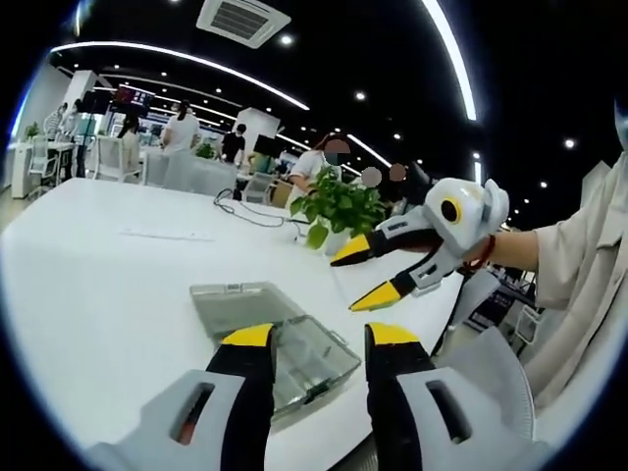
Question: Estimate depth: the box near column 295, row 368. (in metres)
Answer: Looking through the camera, the box near column 295, row 368 is about 0.240 m away.

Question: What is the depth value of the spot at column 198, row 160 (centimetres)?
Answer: The camera is separated from the spot at column 198, row 160 by 98.4 cm.

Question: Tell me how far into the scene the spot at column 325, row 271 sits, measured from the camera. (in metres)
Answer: In this image, the depth of the spot at column 325, row 271 is roughly 0.617 m.

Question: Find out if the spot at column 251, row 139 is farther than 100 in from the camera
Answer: yes

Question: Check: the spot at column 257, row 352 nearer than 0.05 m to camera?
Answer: no

